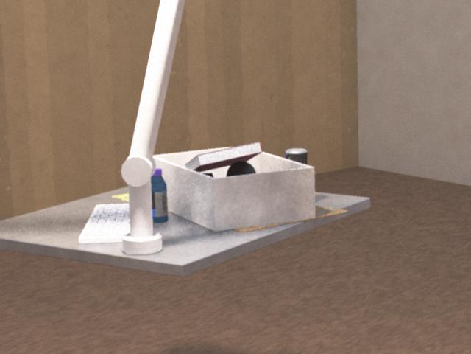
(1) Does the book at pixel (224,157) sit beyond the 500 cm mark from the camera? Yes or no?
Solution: no
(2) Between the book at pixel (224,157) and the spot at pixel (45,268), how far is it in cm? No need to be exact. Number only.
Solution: 264
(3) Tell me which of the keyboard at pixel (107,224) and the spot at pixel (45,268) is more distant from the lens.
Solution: spot at pixel (45,268)
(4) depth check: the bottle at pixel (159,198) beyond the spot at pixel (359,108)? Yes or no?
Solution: no
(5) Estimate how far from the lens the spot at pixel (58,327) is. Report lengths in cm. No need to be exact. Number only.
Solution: 491
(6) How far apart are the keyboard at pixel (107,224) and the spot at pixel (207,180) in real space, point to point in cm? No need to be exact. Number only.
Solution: 26
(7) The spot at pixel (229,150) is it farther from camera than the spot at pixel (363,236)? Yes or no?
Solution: no
